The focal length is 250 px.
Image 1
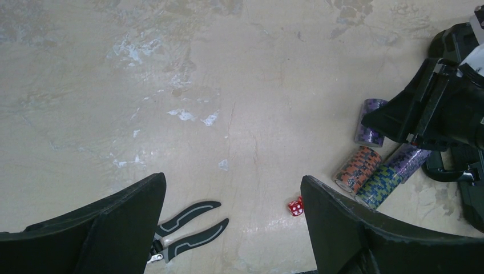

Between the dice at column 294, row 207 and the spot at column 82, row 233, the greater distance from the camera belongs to the dice at column 294, row 207.
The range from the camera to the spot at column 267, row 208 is 0.375m.
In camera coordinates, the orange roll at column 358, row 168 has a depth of 0.358m.
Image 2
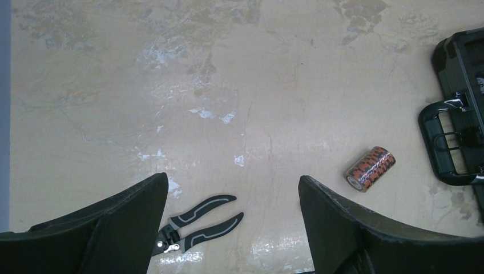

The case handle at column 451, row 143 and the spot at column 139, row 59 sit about 0.525m from each other.
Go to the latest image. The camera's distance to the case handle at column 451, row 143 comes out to 0.401m.
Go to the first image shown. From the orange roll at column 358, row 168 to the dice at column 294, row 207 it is 0.108m.
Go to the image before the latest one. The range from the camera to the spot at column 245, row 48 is 0.376m.
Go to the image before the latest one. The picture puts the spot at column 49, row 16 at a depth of 0.340m.
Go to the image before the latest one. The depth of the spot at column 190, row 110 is 0.363m.
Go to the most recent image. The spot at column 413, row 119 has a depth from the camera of 0.419m.
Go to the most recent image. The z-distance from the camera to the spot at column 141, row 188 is 0.112m.
